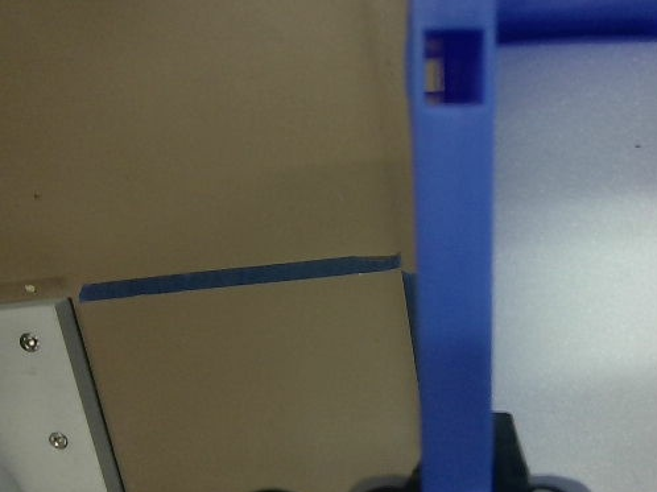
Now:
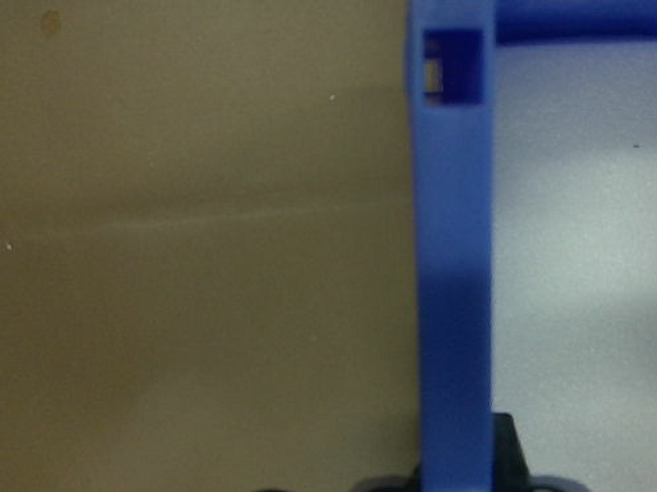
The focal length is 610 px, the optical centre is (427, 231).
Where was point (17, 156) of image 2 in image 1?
out of view
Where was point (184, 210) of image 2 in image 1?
out of view
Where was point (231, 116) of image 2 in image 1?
out of view
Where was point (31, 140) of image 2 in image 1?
out of view
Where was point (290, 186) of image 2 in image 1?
out of view
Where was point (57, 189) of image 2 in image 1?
out of view
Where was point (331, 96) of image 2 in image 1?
out of view
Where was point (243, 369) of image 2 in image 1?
out of view
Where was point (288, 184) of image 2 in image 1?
out of view
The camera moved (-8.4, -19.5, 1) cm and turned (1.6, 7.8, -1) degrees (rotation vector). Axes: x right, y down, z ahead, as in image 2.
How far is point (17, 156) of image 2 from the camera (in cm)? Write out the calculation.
In image 1: out of view, so can't triangulate
Estimated depth ≈ 23.7 cm
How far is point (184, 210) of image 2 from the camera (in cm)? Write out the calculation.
In image 1: out of view, so can't triangulate
Estimated depth ≈ 24.6 cm
